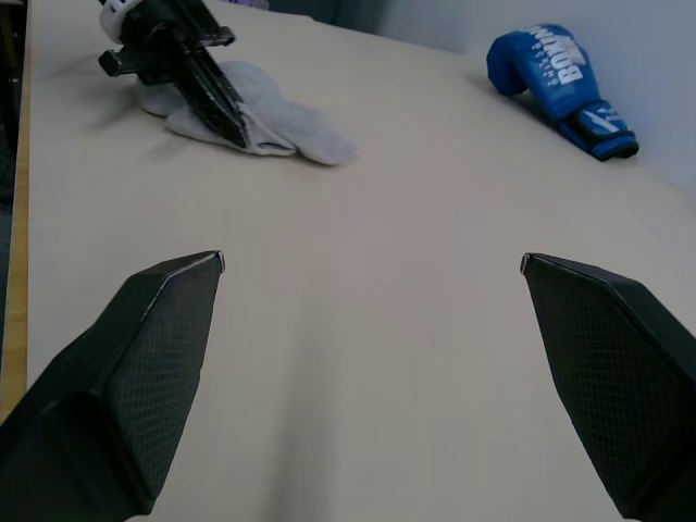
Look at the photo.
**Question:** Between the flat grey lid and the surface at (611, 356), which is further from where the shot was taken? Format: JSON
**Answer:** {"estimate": null}

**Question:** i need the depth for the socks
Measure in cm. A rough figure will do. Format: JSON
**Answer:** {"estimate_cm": 35}

